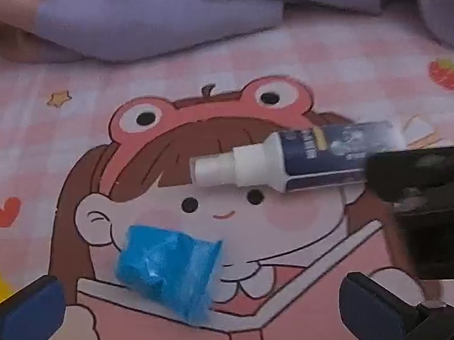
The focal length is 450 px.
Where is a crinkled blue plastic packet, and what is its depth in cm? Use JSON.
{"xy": [170, 273], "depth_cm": 20.6}
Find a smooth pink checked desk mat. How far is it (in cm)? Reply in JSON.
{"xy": [354, 67], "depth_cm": 32.1}
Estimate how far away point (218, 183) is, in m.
0.243
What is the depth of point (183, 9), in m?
0.333
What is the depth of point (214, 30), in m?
0.346
